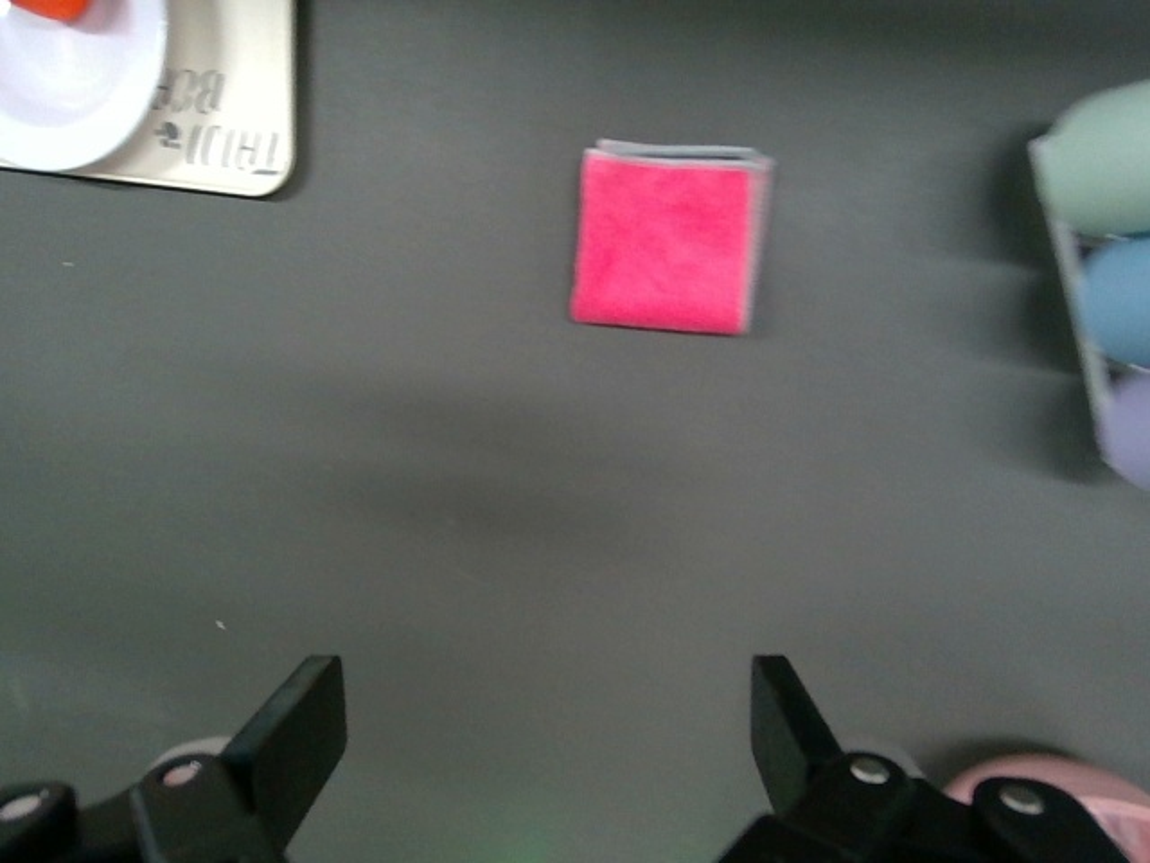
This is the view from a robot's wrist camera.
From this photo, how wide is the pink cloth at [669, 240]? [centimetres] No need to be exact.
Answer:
Just about 12 centimetres.
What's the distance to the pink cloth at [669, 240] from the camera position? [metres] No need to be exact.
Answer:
Close to 0.47 metres.
